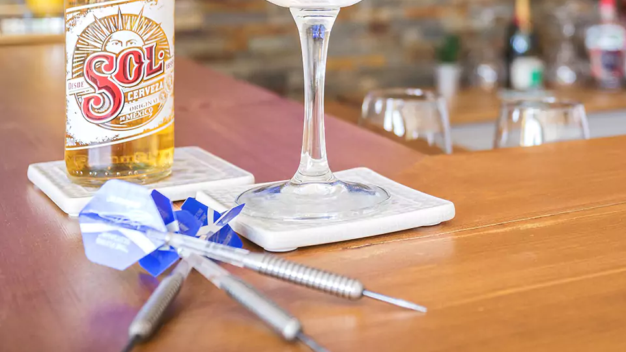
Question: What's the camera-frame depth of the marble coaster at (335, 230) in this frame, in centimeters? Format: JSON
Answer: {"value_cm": 68.2}

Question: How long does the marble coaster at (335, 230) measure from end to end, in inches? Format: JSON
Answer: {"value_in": 5.2}

